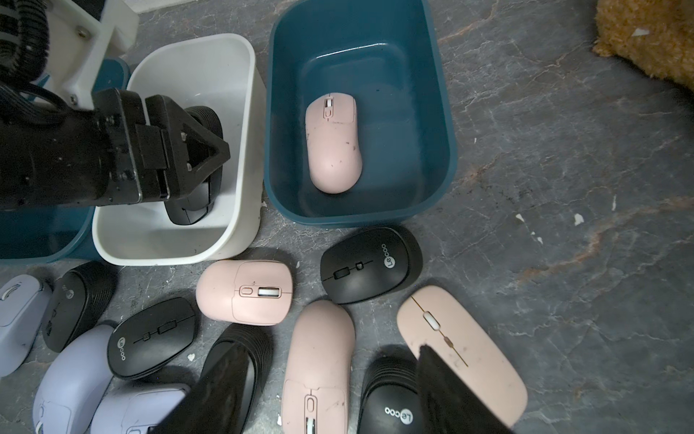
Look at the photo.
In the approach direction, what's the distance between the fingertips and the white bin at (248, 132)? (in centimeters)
about 18.8 centimeters
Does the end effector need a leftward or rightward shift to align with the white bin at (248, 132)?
left
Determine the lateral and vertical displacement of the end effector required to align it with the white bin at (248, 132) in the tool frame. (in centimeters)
left 8.7 centimeters, then up 5.0 centimeters
